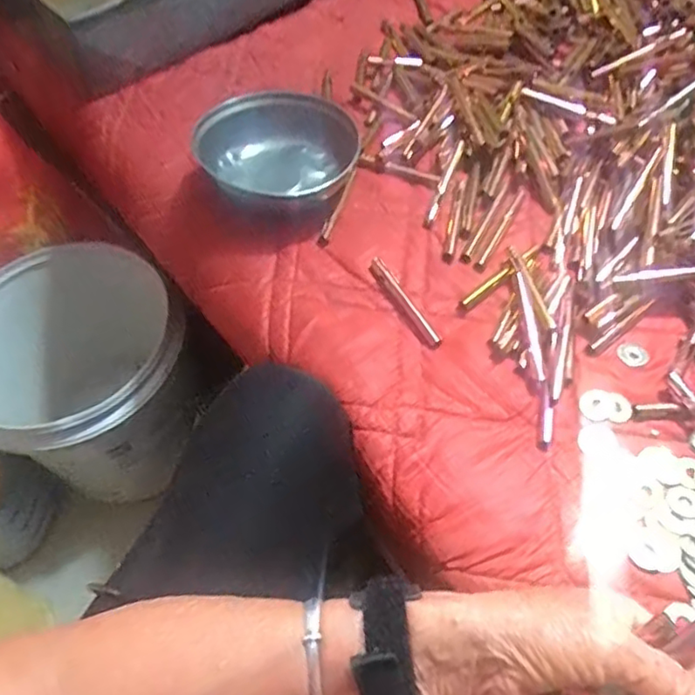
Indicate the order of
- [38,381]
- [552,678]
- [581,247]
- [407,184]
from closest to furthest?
[552,678], [581,247], [407,184], [38,381]

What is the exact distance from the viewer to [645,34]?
58.1cm

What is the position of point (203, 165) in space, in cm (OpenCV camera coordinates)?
(-13.0, -16.5, 55.3)

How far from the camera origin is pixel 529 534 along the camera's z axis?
37.5 cm

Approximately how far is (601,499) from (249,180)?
391 mm

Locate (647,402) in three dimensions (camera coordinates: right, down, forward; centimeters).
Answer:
(20.9, 3.8, 42.5)

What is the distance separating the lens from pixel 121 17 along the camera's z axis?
0.628 metres

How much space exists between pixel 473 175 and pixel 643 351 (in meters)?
0.212

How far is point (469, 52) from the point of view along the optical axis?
647 mm

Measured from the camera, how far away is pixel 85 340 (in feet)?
2.918

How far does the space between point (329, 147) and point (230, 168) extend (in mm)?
95

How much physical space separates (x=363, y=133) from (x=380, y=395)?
0.927ft

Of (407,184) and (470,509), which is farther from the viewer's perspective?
(407,184)

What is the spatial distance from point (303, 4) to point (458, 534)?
613 mm

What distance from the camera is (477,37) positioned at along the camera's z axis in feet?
2.146

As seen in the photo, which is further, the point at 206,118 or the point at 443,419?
the point at 206,118

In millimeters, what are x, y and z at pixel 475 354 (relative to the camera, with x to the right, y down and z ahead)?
(95, 5, 452)

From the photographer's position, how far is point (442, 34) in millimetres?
670

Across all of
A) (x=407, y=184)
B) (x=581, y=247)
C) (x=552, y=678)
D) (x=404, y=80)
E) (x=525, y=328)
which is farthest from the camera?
(x=404, y=80)

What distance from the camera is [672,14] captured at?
1.878ft

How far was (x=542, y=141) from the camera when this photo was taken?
0.543 metres

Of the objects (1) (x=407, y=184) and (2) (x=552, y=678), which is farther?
(1) (x=407, y=184)

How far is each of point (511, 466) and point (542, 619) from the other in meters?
0.132
